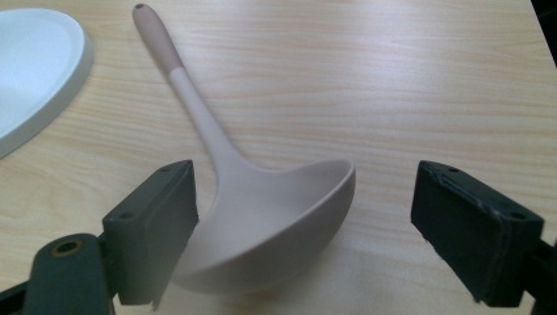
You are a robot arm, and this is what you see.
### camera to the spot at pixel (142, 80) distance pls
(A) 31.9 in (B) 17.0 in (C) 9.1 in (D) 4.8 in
C

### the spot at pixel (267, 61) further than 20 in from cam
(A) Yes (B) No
B

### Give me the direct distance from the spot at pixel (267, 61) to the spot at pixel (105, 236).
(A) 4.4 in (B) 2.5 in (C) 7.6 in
C

